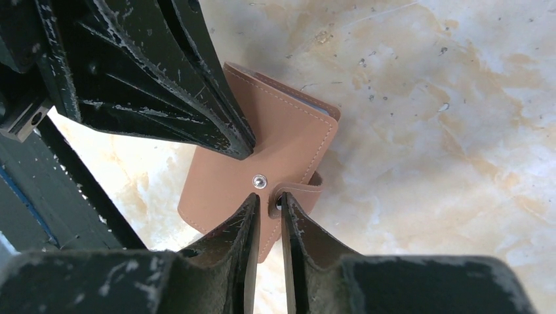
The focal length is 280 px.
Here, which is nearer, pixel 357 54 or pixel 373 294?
pixel 373 294

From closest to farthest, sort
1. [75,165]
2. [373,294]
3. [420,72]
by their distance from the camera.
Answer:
1. [373,294]
2. [420,72]
3. [75,165]

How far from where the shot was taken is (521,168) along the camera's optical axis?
0.513 feet

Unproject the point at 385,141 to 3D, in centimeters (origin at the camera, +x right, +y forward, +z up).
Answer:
(6.4, 17.0, 1.1)

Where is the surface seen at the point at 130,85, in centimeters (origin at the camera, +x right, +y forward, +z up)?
(-6.0, 11.4, 3.0)

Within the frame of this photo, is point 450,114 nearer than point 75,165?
Yes

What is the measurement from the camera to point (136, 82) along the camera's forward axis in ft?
0.367

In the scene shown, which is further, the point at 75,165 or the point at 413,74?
the point at 75,165

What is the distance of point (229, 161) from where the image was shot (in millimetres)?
167

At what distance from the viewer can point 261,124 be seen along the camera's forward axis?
15.5 cm

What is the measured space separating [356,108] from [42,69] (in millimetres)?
146

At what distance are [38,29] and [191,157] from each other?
0.133 m

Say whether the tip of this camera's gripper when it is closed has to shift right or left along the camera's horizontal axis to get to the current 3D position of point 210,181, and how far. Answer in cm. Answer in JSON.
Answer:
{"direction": "left", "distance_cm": 3.8}

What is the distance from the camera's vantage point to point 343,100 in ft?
0.553

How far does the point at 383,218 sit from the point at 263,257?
82mm

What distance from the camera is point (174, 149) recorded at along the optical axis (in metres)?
0.206

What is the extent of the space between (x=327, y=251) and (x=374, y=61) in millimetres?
122

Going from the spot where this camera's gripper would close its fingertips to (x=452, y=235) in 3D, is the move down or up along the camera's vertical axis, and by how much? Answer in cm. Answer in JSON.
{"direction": "down", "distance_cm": 2.7}

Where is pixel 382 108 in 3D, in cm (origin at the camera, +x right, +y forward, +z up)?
(6.1, 16.4, 3.0)

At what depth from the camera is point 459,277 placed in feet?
0.105

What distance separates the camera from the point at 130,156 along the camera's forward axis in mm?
217

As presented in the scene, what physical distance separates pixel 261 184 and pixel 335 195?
5.3cm

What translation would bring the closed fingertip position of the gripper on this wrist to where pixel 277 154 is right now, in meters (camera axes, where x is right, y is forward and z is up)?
(0.003, 0.008, 0.023)

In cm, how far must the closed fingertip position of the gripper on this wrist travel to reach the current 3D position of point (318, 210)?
5.6

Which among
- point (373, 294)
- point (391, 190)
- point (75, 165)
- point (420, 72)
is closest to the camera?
point (373, 294)

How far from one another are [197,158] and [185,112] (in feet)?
0.189

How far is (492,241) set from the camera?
0.563 ft
